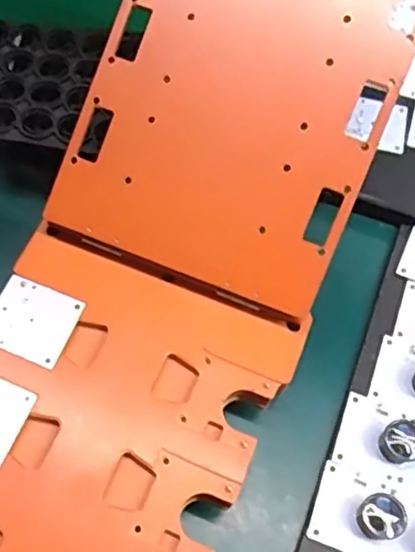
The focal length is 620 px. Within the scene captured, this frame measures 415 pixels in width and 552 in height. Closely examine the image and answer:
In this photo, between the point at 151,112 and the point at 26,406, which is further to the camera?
the point at 151,112

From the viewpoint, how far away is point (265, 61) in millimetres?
352

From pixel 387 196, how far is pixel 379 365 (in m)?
0.119

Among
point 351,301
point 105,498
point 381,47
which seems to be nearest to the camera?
point 105,498

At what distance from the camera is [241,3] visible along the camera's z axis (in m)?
0.354

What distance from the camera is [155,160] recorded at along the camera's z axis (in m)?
0.351

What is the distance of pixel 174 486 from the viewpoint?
30.9 centimetres

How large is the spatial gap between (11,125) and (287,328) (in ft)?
0.692

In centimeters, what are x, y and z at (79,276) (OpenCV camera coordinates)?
(-7.4, 0.1, 35.4)

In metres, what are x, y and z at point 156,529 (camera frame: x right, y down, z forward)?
(-0.025, 0.125, 0.298)

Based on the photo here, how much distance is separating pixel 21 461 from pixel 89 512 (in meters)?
0.044

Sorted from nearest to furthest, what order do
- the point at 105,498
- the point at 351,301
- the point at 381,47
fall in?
the point at 105,498, the point at 381,47, the point at 351,301

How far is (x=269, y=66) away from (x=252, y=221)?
0.084 metres

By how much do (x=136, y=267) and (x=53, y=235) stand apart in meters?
0.054

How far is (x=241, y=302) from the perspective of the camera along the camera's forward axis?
35.1 centimetres

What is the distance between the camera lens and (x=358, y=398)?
37.3 cm

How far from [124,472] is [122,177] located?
161 millimetres

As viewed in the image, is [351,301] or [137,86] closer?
[137,86]

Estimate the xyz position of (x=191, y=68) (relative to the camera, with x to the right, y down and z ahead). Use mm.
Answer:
(-10, -115, 356)

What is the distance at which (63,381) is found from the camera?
328mm

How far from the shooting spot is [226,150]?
1.154ft

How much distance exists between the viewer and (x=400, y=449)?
35.6 cm

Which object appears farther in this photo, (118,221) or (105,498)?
(118,221)
